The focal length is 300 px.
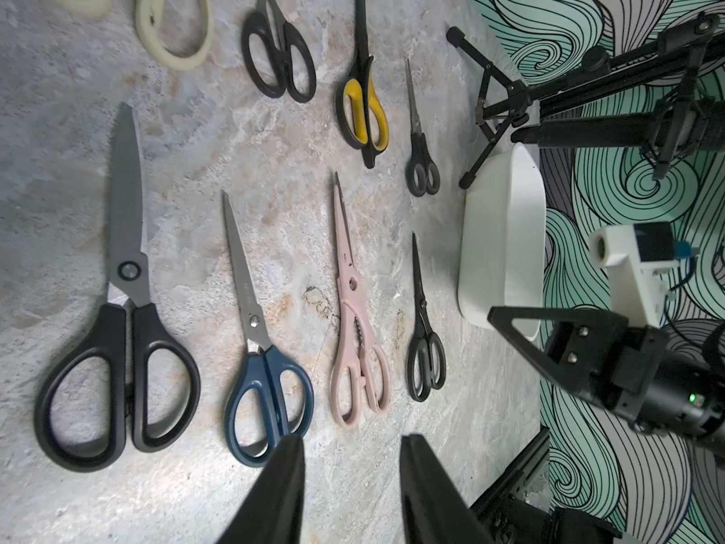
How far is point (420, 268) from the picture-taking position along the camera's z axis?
0.360m

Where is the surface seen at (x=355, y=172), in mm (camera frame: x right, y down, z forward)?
(-7, -86, 285)

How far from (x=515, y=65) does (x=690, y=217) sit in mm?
432

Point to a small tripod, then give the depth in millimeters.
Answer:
[630,129], 350 millimeters

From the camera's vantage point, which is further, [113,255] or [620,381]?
[620,381]

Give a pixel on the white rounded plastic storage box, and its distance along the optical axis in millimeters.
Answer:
[501, 235], 378 millimeters

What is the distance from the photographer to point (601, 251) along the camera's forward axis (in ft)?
0.912

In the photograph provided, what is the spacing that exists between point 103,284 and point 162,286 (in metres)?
0.026

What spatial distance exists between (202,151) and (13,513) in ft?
0.617

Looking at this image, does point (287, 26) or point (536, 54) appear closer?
point (287, 26)

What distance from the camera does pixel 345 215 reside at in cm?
26.9

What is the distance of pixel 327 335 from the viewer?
0.257 m

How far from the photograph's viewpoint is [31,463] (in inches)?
5.15

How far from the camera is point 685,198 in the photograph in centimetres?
61.3

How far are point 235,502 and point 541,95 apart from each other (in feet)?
1.681

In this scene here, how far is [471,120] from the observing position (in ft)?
1.525

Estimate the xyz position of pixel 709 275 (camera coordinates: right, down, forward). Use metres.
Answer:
(0.642, 0.007, 0.586)

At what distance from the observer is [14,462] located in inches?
5.01

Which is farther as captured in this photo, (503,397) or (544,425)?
(544,425)
